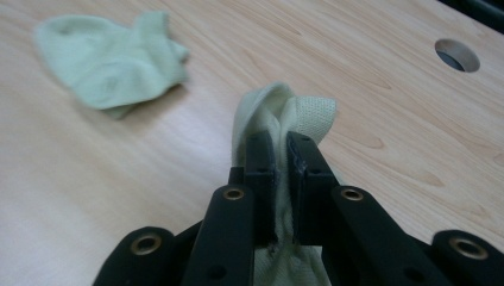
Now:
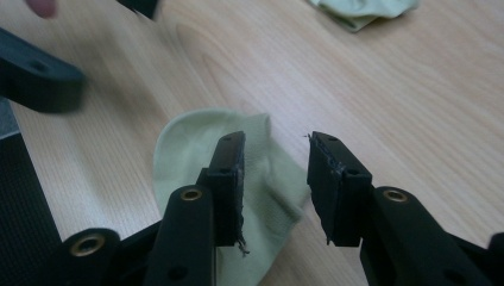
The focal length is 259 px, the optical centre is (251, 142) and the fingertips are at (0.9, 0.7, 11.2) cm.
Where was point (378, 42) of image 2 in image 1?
[147, 125]
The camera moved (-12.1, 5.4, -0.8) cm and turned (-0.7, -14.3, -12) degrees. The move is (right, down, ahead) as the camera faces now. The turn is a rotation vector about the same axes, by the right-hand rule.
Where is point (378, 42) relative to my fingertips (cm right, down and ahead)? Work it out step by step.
Same point in image 1: (147, 125)
Lens distortion: small
Without the rotation = (147, 125) rotated by (0.7, 14.3, 12) degrees = (222, 110)
Disparity in x = 222 − 378 = -156 px
Pixels from centre = 222 − 251 = -29 px
Depth = (focal length × move right − pixels from centre × move ahead) ÷ disparity = (259 × (-12.1) − (-29) × (-0.8)) ÷ (-156) = (-3133.9 − 23.2) ÷ (-156) = -3157.1 ÷ (-156) = 20.2 cm
Right of the camera = (x − centre x) × depth ÷ focal length = (378 − 251) × 20.2 ÷ 259 = 9.9 cm
Down from the camera = (y − centre y) × depth ÷ focal length = (42 − 142) × 20.2 ÷ 259 = -7.8 cm
From the fingertips = (right, down, depth) − fingertips = (9.9, -7.8, 20.2) − (0.9, 0.7, 11.2) = (9.0, -8.5, 9.0) cm
Is that point where the fingertips would close? no
